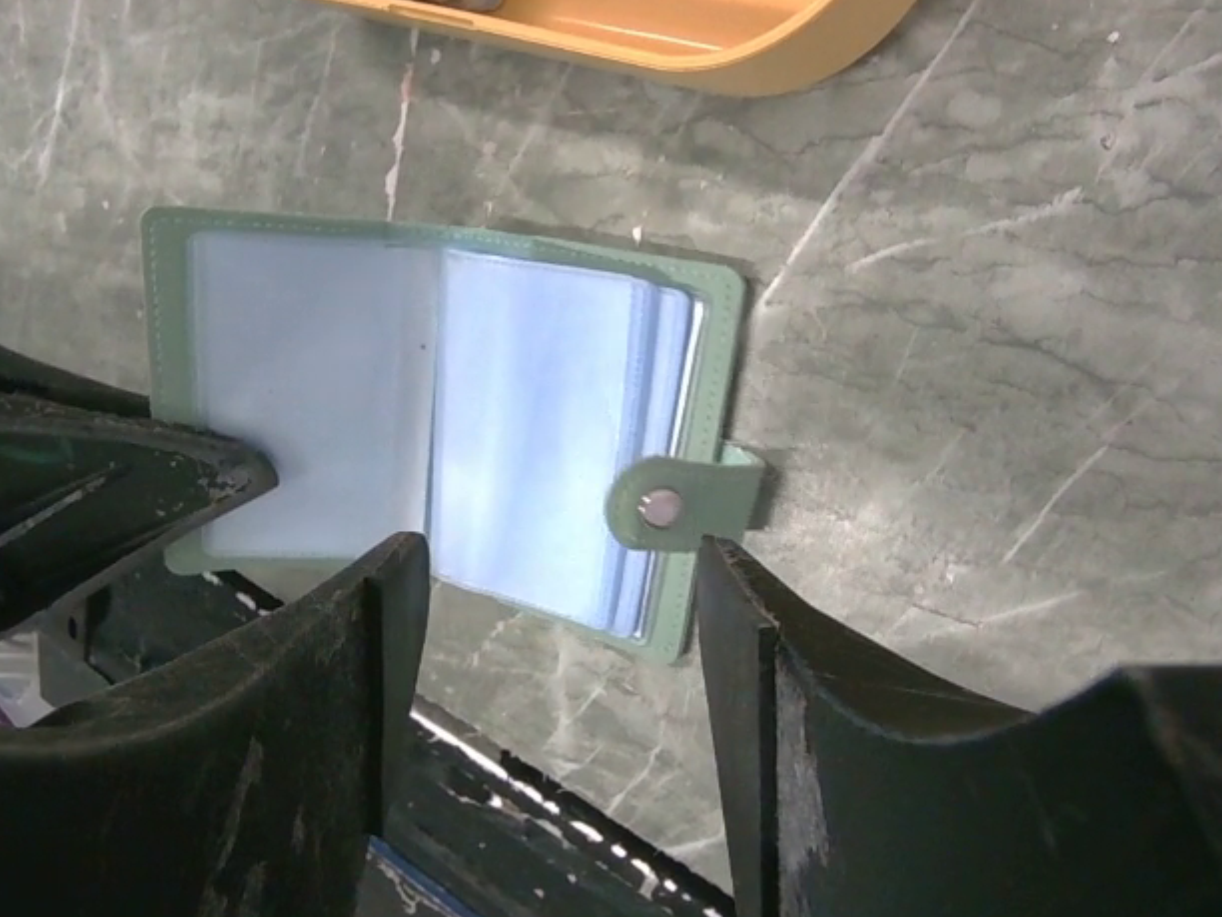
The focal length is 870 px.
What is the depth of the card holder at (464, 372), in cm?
22.1
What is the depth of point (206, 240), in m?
0.208
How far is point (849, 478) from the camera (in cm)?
19.9
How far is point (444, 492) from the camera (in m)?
0.249
